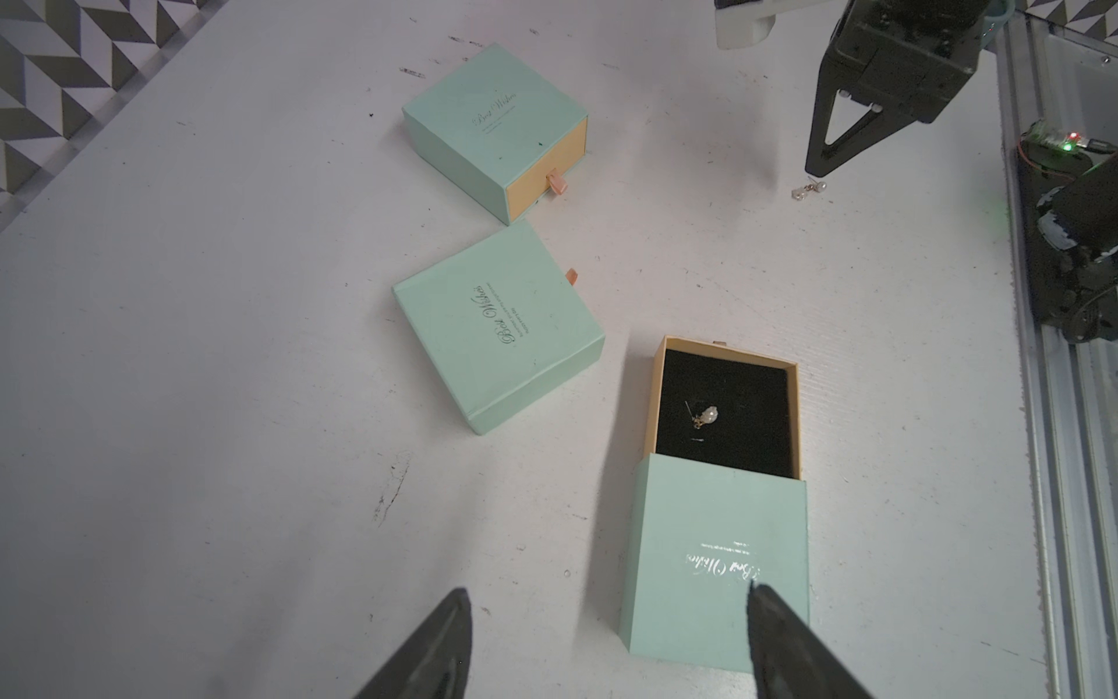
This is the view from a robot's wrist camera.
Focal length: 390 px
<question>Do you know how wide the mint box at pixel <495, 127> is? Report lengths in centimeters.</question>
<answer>9.5</answer>
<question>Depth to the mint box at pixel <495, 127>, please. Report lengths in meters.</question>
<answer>0.261</answer>
